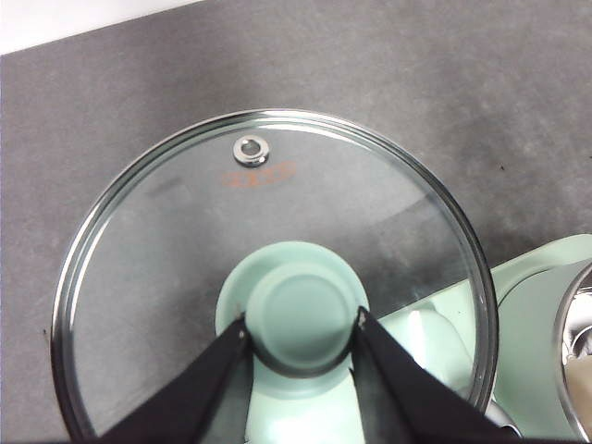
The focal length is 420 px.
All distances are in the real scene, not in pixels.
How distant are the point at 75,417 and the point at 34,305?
0.269 metres

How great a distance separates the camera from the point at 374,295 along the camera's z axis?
1.271 ft

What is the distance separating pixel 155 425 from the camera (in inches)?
2.78

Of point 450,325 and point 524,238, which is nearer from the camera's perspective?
point 450,325

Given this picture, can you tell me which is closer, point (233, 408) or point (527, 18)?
point (233, 408)

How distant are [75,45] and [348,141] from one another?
1.272ft

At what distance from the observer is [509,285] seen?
1.149 ft

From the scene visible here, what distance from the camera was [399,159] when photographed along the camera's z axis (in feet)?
0.558

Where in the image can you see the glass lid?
(167, 268)

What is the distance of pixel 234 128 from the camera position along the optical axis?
6.21 inches

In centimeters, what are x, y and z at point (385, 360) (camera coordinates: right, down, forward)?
(1.7, 2.9, 8.9)

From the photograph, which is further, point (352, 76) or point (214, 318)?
point (352, 76)

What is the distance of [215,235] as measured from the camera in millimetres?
184

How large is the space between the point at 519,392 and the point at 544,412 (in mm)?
24

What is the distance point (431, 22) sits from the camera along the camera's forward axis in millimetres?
480

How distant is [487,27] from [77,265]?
1.661 feet

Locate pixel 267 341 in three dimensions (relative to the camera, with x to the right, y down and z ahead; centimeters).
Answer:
(-0.9, 3.0, 10.5)

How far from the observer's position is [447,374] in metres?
0.257
